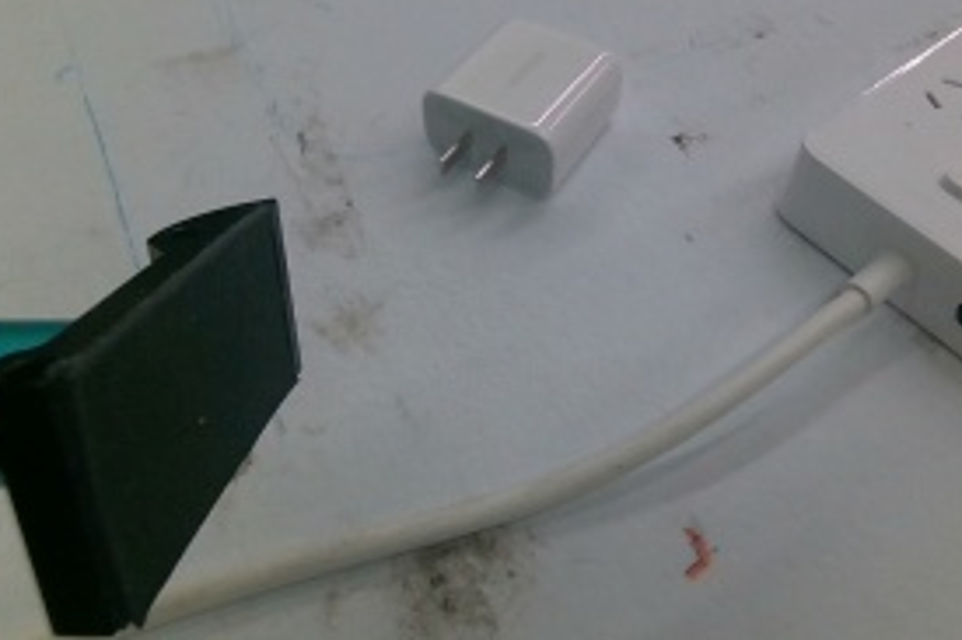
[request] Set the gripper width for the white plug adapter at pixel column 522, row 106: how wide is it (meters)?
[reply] Roughly 0.053 m.
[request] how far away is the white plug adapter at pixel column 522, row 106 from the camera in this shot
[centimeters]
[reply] 22.8 cm from the camera.
